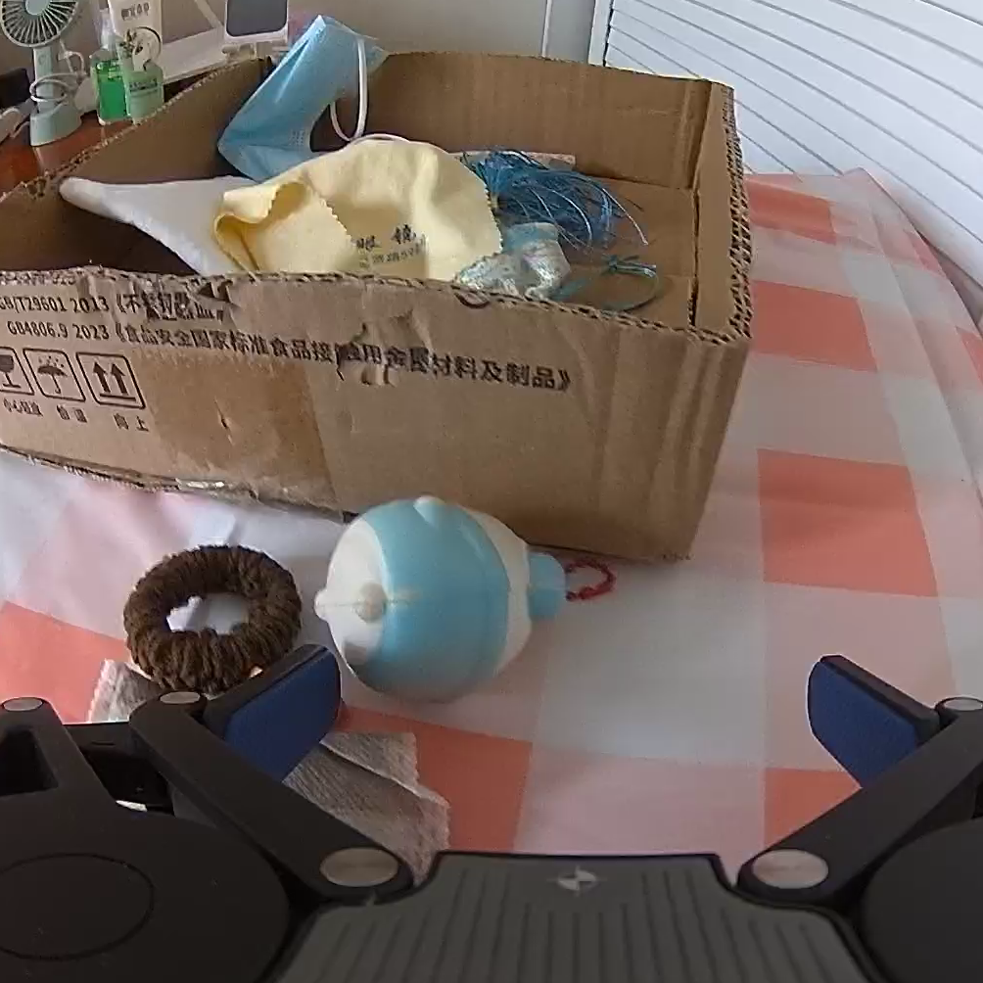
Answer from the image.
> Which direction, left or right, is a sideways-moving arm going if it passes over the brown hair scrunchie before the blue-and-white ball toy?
right
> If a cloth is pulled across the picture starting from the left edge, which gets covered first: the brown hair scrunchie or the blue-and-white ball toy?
the brown hair scrunchie
